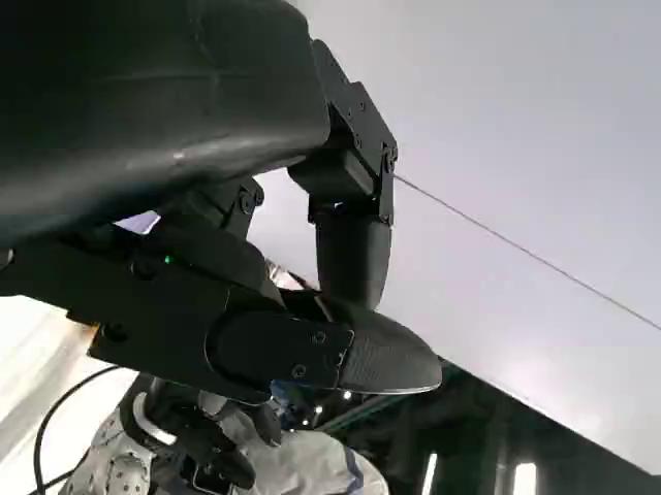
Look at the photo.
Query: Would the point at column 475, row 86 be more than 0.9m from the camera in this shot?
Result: Nope
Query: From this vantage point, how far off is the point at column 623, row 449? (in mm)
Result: That's 875mm.
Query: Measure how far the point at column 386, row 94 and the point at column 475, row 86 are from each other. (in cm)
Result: approx 10cm
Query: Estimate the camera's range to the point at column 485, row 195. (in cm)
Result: It's 53cm away.
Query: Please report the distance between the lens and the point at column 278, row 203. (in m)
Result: About 0.71m.
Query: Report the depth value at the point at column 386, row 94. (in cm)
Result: It's roughly 48cm from the lens.
